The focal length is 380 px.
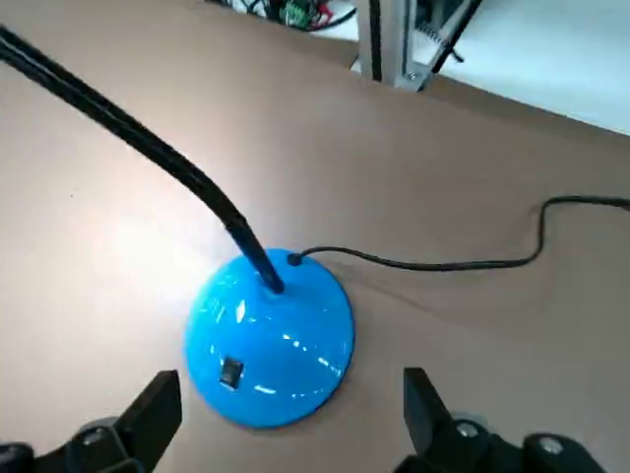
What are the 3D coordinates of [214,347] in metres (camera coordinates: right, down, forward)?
(-0.081, 0.087, 0.302)

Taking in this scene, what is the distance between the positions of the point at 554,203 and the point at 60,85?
337mm

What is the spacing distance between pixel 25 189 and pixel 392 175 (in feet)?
1.302

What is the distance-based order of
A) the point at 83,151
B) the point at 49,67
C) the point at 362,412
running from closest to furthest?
the point at 49,67 < the point at 362,412 < the point at 83,151

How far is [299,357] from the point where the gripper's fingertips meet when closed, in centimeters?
13.7

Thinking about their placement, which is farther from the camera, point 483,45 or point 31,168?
point 31,168

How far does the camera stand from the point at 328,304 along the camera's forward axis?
11.86 inches

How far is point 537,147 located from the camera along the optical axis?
0.331 m

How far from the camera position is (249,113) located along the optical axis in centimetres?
40.1

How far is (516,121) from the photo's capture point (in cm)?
34.3

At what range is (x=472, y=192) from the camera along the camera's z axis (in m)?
0.326

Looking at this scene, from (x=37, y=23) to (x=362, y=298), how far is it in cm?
59.0

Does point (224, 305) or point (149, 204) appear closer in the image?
point (224, 305)

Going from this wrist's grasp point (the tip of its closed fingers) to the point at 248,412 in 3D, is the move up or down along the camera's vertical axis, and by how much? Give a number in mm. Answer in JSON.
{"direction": "down", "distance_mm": 75}

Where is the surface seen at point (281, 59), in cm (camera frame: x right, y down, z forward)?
(-3.9, -19.9, 42.2)

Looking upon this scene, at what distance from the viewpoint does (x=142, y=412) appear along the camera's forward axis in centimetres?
11.0

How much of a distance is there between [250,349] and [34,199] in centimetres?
30.6

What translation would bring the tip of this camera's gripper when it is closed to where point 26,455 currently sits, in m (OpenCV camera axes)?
(-0.063, -0.001, -0.062)

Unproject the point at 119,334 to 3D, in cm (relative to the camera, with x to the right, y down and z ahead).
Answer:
(-17.3, 8.5, 33.3)

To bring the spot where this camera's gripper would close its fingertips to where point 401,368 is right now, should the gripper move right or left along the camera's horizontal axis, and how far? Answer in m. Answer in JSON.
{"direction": "right", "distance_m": 0.072}

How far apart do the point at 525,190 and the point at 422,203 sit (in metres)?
0.085

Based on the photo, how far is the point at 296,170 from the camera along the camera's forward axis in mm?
365

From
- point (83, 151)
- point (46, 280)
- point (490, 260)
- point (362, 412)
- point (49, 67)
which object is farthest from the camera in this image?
point (83, 151)

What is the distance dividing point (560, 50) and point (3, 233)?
0.602 m

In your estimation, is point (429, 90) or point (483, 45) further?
point (483, 45)

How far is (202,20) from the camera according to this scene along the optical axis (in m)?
0.472

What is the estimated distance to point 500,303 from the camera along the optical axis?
0.289 meters
